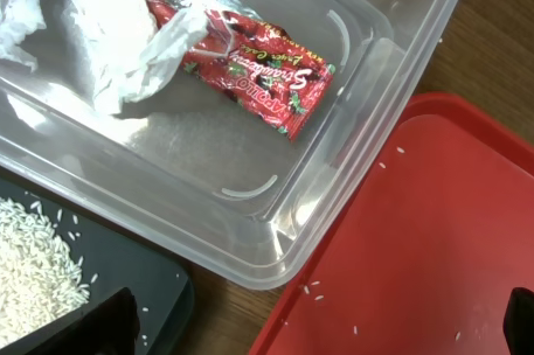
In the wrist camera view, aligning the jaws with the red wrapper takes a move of forty-eight millimetres to the left and thirty-two millimetres up.
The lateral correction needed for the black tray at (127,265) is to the left.
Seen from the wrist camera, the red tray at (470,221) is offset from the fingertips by one hundred thirteen millimetres to the right.
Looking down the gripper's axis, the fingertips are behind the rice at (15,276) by one hundred fourteen millimetres.
